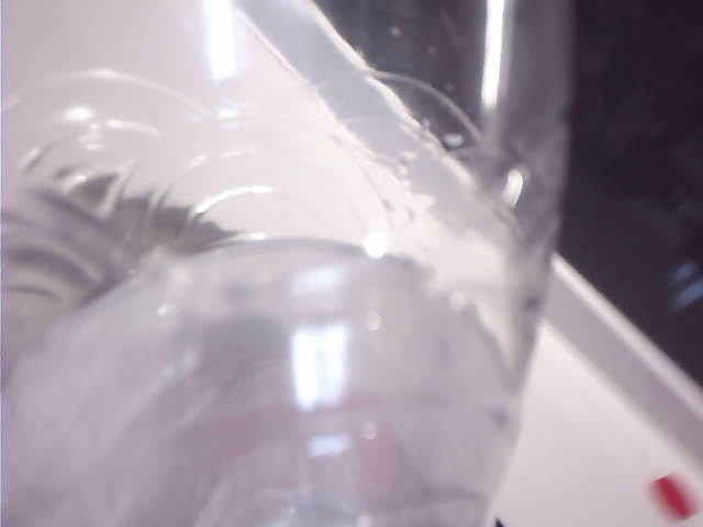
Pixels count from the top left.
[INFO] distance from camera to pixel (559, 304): 483 millimeters.
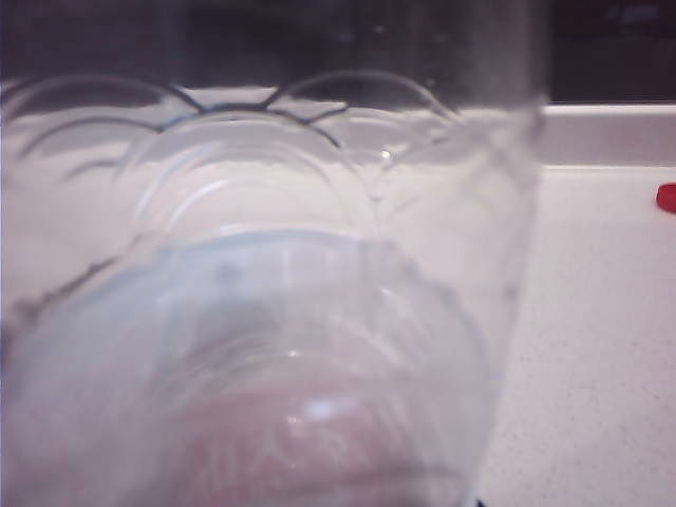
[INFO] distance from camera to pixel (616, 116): 438 millimeters.
